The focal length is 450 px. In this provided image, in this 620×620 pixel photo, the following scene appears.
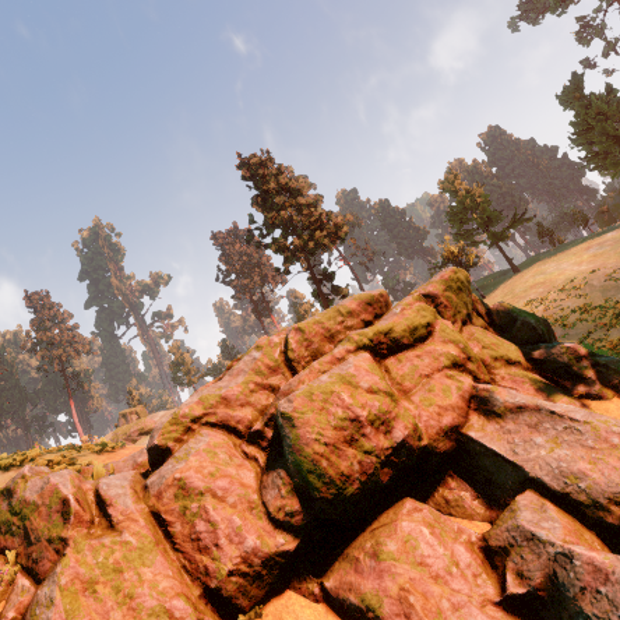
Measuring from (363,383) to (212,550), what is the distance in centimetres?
304

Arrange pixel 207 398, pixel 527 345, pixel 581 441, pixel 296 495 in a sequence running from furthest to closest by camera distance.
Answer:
pixel 527 345 → pixel 207 398 → pixel 581 441 → pixel 296 495

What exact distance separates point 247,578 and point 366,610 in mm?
1466

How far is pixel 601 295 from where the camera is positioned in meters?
31.8

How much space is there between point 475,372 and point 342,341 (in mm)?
2424

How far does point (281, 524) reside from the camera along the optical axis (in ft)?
19.8

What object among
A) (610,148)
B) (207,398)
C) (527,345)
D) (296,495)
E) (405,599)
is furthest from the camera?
(610,148)

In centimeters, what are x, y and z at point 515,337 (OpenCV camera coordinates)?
(434, 55, 1029)

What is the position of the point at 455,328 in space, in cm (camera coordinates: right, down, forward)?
(281, 35, 930)

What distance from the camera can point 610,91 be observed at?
49250mm

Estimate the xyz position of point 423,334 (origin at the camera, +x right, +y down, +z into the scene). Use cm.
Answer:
(196, 41, 830)

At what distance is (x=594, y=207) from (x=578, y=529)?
91715 mm

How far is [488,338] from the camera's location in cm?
931

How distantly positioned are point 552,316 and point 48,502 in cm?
3270

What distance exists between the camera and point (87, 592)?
531 cm

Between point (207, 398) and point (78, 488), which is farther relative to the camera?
point (207, 398)

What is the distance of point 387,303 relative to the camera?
9.44m

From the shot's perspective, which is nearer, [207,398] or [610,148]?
[207,398]

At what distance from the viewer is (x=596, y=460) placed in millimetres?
6379

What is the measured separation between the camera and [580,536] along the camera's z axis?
5873 millimetres

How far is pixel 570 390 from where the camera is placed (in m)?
8.84

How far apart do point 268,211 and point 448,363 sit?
32204mm
